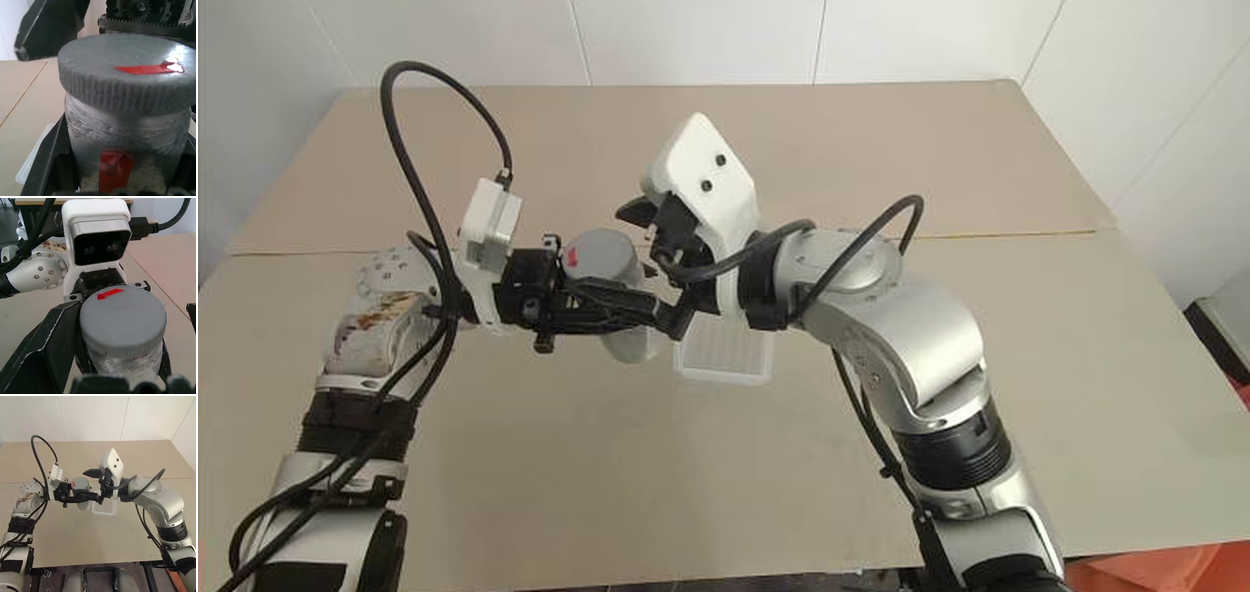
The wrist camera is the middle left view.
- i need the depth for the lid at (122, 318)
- 8.7cm
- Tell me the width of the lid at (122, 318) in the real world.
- 4.5cm
